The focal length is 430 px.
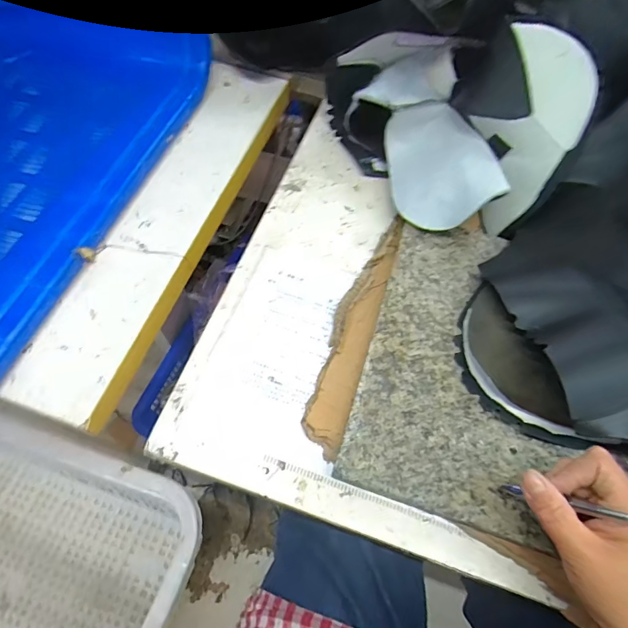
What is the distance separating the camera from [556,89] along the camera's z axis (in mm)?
482

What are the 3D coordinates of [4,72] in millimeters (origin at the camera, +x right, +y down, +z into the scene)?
(-431, -336, 593)

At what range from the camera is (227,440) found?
0.388 metres

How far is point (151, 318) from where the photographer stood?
446 millimetres

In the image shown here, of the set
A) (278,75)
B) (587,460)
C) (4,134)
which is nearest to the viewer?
(587,460)

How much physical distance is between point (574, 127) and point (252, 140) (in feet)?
1.250

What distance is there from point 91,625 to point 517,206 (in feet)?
3.727

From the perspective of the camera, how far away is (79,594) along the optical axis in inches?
36.74

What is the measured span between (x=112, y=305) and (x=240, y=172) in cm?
23.8

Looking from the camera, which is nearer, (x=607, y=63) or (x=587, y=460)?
(x=587, y=460)

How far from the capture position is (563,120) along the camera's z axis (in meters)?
0.470

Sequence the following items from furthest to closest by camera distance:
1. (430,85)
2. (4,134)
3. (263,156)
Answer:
(263,156), (4,134), (430,85)

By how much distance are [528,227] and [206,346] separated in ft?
1.195

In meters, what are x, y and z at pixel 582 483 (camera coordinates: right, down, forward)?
(0.188, 0.119, 0.297)

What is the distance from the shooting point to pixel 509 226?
48.0 cm

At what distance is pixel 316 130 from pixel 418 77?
153 mm

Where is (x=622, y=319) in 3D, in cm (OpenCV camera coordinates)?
(25.4, 0.5, 35.1)

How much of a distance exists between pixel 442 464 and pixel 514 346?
0.126 metres

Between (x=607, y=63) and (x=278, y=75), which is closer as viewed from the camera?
(x=607, y=63)

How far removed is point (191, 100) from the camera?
574mm

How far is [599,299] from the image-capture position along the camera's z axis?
1.210ft

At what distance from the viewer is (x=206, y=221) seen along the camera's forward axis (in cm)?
50.4

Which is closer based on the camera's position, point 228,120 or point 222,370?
point 222,370
